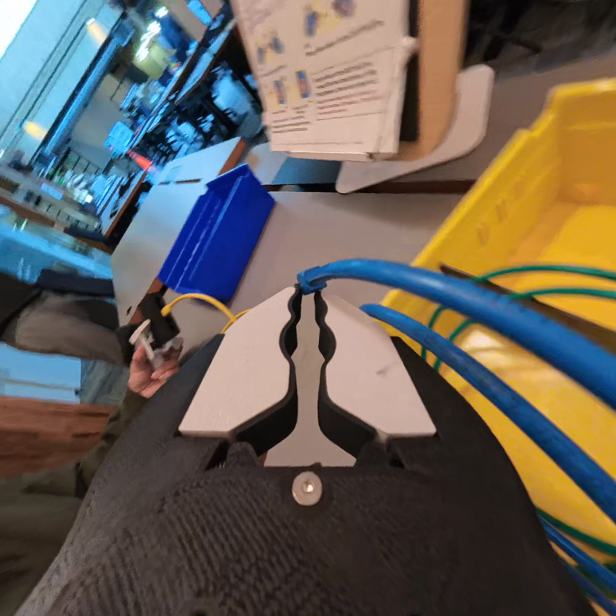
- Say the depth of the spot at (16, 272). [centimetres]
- 475.2 cm
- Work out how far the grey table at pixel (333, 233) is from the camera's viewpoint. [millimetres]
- 439 mm
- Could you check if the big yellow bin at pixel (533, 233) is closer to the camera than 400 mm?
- Yes
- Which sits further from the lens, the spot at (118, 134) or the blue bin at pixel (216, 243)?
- The spot at (118, 134)
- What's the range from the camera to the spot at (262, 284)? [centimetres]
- 51.6 cm
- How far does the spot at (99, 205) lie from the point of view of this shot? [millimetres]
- 4384 mm
